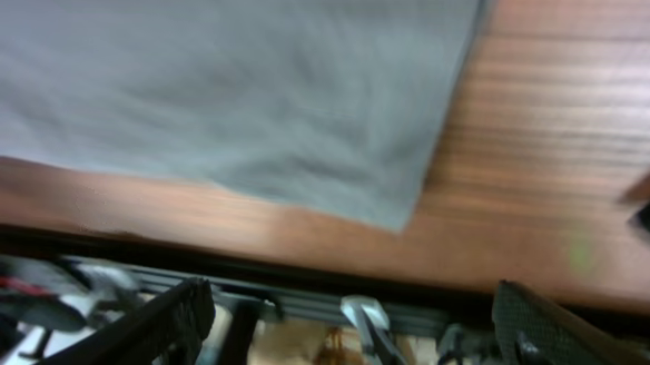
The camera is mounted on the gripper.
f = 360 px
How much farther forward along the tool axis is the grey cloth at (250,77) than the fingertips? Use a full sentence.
The remaining forward travel before the fingers are even with the grey cloth at (250,77) is 7.7 centimeters.
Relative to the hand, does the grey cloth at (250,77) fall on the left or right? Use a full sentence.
The lateral correction needed for the grey cloth at (250,77) is to the left.
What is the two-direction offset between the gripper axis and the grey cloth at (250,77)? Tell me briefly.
It's 4.2 centimeters left and 4.2 centimeters up.
